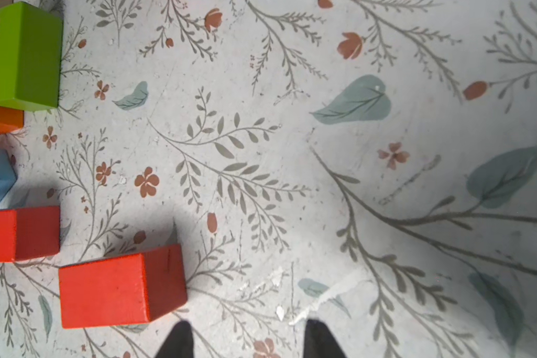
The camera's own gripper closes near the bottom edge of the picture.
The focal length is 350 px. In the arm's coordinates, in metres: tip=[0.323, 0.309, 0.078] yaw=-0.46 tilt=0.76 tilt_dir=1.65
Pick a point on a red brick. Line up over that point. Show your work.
Red brick: pixel (122, 291)
Where the gripper would land: (320, 291)
Gap right in the image: about -0.087 m
Gap up in the image: about -0.004 m
Image right, in the arm's axes = (cos(yaw), sin(yaw)) = (cos(-0.46), sin(-0.46)) = (0.896, -0.444)
Image up, in the arm's axes = (-sin(yaw), cos(yaw)) = (0.444, 0.896)
Move = gap right * image right + gap up * image up = -0.087 * (0.896, -0.444) + (-0.004) * (0.444, 0.896) = (-0.080, 0.035) m
New position = tip + move = (0.323, 0.309) + (-0.080, 0.035) = (0.243, 0.344) m
Length of the move = sqrt((-0.080)^2 + 0.035^2) = 0.087 m
Lined up before the move (within 0.02 m)? 0.087 >= 0.02, so no
